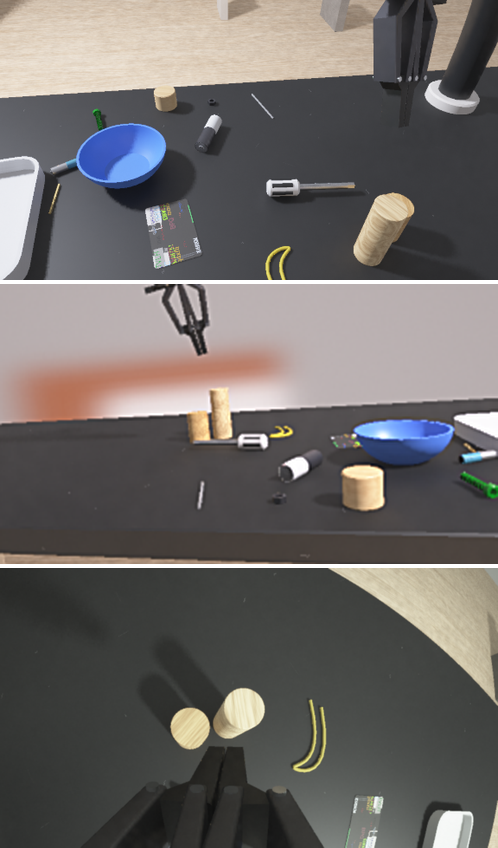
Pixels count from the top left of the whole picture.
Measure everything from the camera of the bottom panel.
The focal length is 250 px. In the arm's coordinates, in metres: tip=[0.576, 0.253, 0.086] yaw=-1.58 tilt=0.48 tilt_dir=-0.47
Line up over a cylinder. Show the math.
Cylinder: pixel (189, 727)
Spot straight below the gripper: (205, 762)
Gap right in the picture: about -0.019 m
Gap up in the picture: about 0.032 m
Picture right, in the arm's axes = (cos(yaw), sin(yaw)) = (cos(-1.58), sin(-1.58)) = (-0.009, -1.000)
Picture up, in the arm's axes = (-sin(yaw), cos(yaw)) = (1.000, -0.009)
Move = gap right * picture right + gap up * picture up = -0.019 * (-0.009, -1.000) + 0.032 * (1.000, -0.009) = (0.032, 0.019) m
Goal = tip + move = (0.576, 0.253) + (0.032, 0.019) = (0.608, 0.272) m
Length of the move = sqrt(0.032^2 + 0.019^2) = 0.037 m
Lined up to begin with (within 0.02 m)? 0.037 >= 0.02, so no
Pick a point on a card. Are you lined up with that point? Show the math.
Card: pixel (364, 822)
Spot straight below the gripper: (205, 762)
Gap right in the picture: about 0.213 m
Gap up in the picture: about -0.087 m
Picture right, in the arm's axes = (cos(yaw), sin(yaw)) = (cos(-1.58), sin(-1.58)) = (-0.009, -1.000)
Picture up, in the arm's axes = (-sin(yaw), cos(yaw)) = (1.000, -0.009)
Move = gap right * picture right + gap up * picture up = 0.213 * (-0.009, -1.000) + (-0.087) * (1.000, -0.009) = (-0.089, -0.212) m
Goal = tip + move = (0.576, 0.253) + (-0.089, -0.212) = (0.487, 0.041) m
Length of the move = sqrt((-0.089)^2 + (-0.212)^2) = 0.230 m
Lined up (within 0.02 m)? 0.230 >= 0.02, so no
